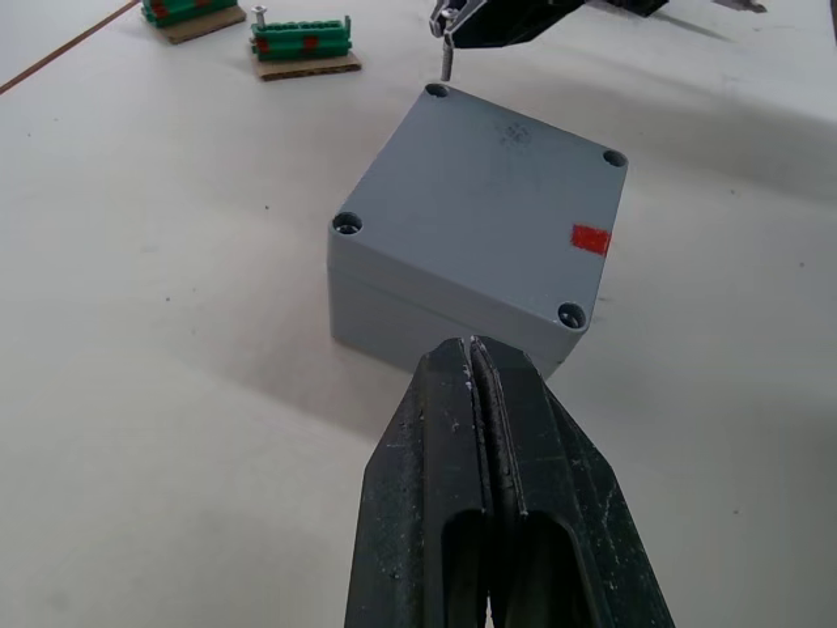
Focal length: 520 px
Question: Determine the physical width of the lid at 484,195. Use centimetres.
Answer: ~7.1 cm

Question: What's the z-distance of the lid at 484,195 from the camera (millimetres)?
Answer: ~148 mm

